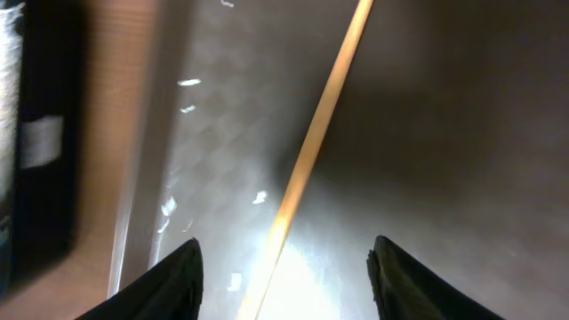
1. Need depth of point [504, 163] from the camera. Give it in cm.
12.2 cm
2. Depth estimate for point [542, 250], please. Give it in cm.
12.0 cm
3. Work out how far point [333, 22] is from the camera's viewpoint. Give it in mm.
134 mm
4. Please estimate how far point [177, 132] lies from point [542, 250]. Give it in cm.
17.8 cm
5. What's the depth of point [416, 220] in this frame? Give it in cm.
13.1 cm
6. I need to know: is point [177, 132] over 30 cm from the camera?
No
